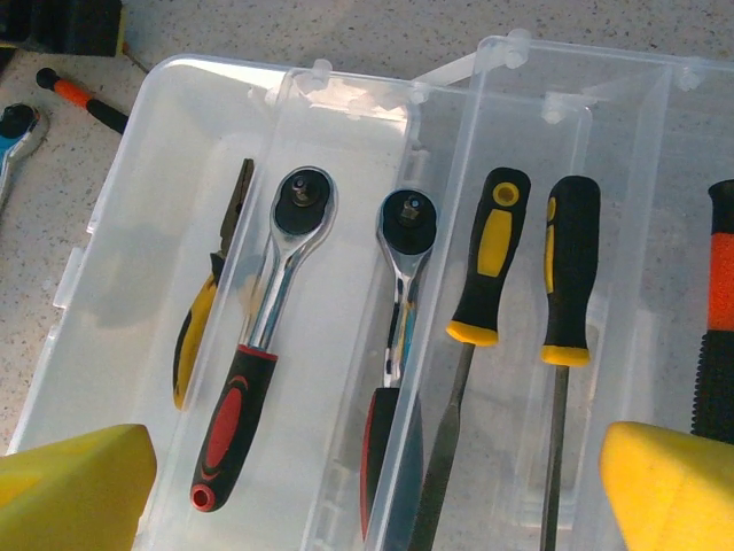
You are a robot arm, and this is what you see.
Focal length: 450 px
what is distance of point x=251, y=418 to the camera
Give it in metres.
I'd say 0.180 m.
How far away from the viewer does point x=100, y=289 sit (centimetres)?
About 23.6 cm from the camera.
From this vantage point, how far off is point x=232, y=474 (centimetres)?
17.8 cm.
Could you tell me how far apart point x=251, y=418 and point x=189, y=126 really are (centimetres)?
About 19.0 cm, straight-line.
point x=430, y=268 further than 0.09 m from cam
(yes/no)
Yes.
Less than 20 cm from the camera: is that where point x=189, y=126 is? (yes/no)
No.
